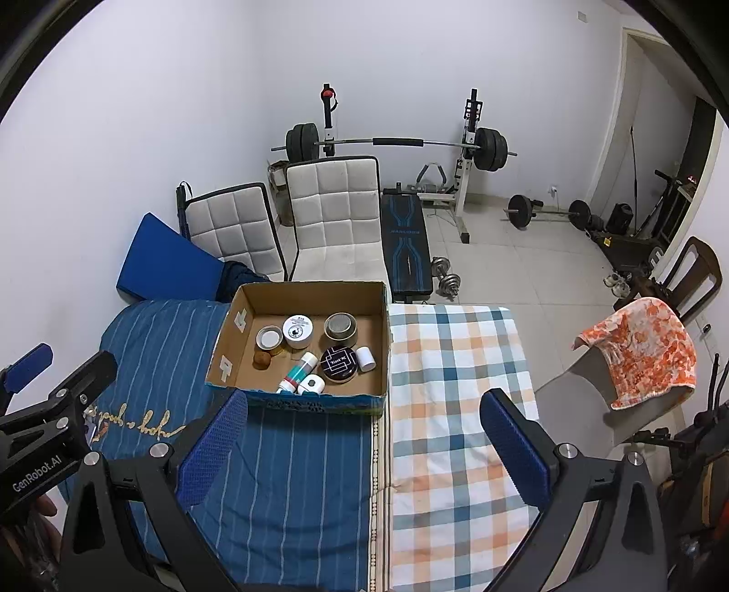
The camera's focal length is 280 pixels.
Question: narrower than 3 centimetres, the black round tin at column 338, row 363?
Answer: Nope.

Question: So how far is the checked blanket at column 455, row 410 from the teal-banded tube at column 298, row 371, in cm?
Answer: Around 33 centimetres, point to point.

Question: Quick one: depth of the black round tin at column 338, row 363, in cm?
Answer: Around 56 centimetres.

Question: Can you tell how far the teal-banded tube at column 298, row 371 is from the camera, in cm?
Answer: 55 centimetres or so.

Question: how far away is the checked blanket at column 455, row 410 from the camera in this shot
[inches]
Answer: 20 inches or so.

